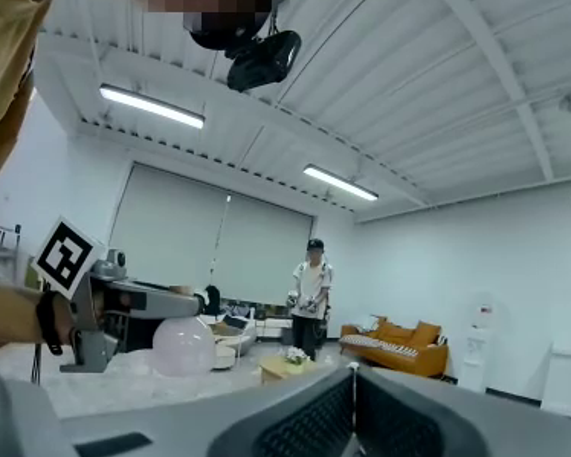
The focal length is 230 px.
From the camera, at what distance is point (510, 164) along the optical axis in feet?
5.932

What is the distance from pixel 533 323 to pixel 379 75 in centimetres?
298.3

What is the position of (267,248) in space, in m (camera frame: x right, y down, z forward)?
(-0.330, 0.363, 4.351)

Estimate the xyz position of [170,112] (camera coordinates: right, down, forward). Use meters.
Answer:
(-1.188, -1.147, 2.226)

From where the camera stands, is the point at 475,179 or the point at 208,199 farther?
the point at 208,199

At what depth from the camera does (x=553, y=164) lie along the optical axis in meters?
1.419

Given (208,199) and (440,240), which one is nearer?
(440,240)

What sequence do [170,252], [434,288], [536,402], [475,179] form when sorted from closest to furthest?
[536,402], [475,179], [434,288], [170,252]

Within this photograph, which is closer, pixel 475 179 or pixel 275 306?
pixel 475 179

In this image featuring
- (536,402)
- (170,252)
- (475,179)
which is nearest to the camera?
(536,402)

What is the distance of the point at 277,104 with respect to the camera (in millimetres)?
2273

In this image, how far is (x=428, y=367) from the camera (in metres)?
2.153

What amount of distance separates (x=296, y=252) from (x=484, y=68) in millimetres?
3964

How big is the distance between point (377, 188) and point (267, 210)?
2051 mm

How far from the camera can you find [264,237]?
14.295 ft

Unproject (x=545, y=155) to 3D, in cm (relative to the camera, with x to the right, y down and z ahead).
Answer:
(237.2, -81.6, 126.7)

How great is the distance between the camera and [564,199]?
1.388 m

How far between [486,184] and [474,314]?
1.717 meters

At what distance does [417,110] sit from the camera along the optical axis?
1770 mm

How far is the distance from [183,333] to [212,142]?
352.3 centimetres

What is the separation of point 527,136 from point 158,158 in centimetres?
498.5

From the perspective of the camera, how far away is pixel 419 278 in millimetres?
3082

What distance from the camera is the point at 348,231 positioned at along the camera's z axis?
15.464 ft
